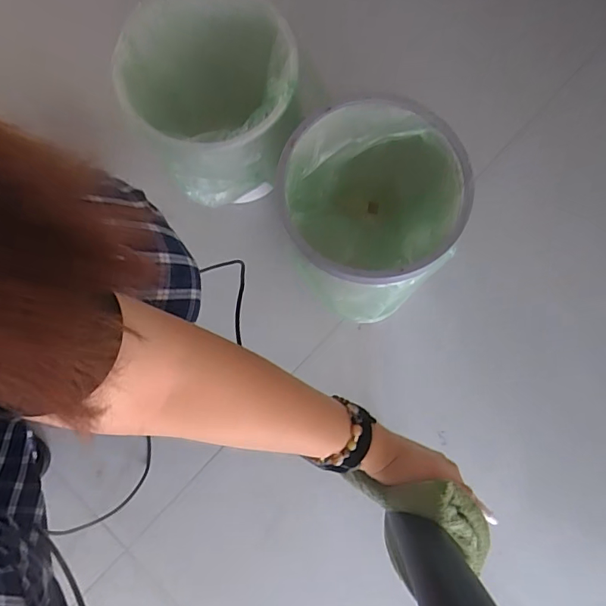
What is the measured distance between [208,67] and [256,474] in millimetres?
571

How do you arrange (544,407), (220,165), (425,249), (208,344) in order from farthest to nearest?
(544,407) > (220,165) > (425,249) > (208,344)

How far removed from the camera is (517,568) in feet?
2.177

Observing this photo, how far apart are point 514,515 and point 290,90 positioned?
65.6 cm

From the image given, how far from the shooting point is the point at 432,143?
50.3 cm

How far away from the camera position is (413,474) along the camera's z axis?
441mm

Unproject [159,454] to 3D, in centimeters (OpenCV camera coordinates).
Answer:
(-21.3, 22.5, 68.4)

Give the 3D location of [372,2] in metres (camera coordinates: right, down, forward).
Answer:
(0.077, -0.333, 0.509)

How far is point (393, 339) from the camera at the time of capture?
71.3 centimetres

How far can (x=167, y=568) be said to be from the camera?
68.1 centimetres

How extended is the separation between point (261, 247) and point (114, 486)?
424 millimetres

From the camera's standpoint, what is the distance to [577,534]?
26.31 inches

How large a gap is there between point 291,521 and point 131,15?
69.6 centimetres

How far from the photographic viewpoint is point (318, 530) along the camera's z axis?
687 millimetres

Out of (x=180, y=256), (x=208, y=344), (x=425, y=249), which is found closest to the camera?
(x=208, y=344)

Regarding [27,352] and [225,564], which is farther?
[225,564]

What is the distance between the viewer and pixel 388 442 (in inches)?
17.68

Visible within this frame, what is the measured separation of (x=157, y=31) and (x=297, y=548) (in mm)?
722

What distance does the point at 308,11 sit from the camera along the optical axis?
0.534 meters

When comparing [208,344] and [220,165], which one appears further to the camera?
[220,165]

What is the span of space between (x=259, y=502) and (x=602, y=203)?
722 millimetres

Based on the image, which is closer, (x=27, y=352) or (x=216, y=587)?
(x=27, y=352)

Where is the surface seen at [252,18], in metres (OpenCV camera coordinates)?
(-0.058, -0.327, 0.529)
